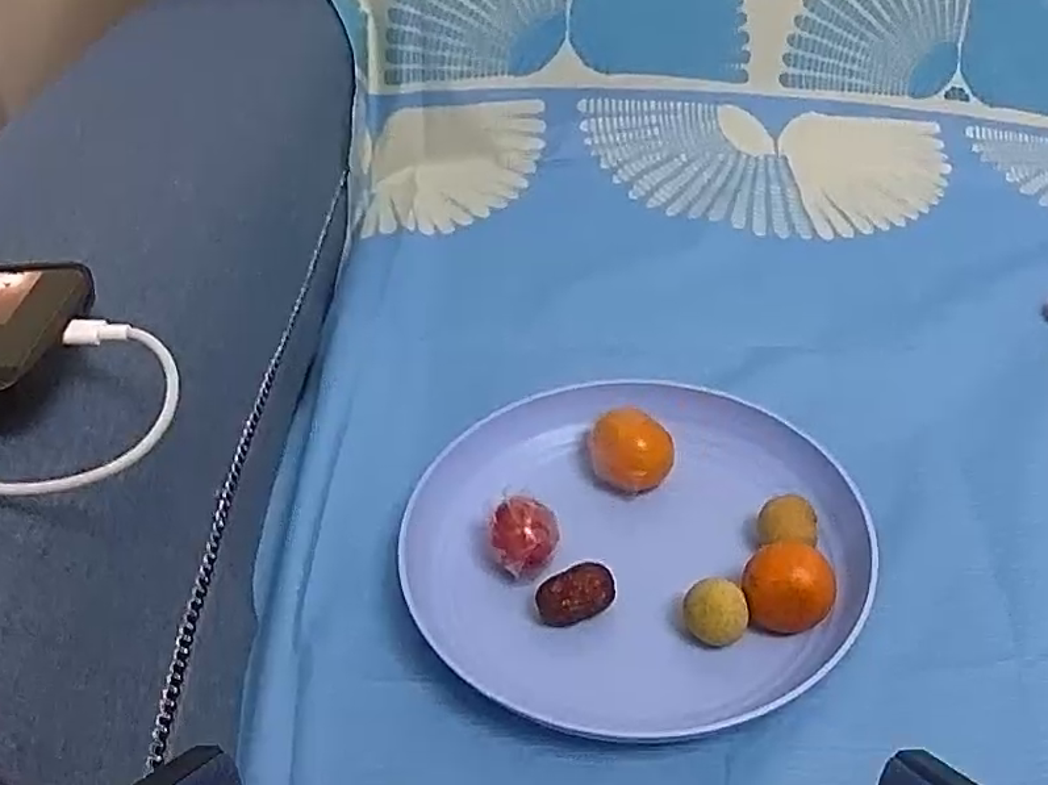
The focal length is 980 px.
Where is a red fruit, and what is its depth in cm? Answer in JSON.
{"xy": [526, 529], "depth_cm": 40.7}
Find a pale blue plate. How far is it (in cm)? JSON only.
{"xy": [629, 672], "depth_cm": 38.4}
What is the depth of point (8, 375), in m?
0.271
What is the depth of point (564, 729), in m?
0.353
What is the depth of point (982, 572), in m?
0.415
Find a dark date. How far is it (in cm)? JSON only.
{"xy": [584, 588], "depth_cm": 39.2}
